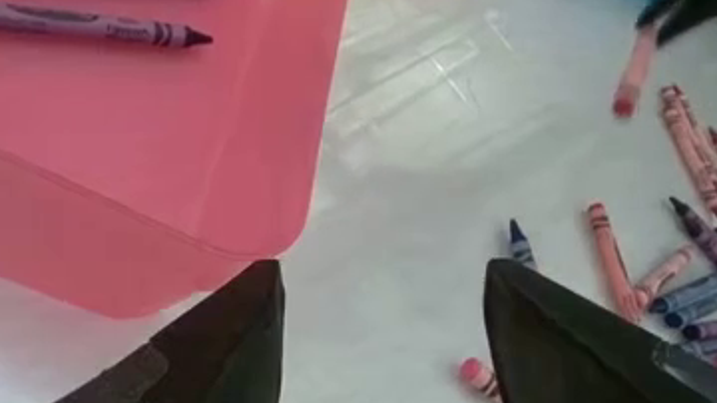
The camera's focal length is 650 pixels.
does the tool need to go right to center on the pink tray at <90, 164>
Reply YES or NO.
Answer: NO.
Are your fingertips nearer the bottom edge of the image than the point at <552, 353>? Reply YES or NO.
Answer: NO.
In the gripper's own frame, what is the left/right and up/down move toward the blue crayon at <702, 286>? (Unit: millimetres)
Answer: 213 millimetres to the right / 134 millimetres down.
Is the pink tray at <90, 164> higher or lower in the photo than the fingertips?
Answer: Higher.
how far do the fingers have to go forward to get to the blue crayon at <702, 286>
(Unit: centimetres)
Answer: Approx. 24.0 centimetres.
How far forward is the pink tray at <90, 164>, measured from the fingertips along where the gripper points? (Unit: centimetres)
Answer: Approx. 9.5 centimetres.
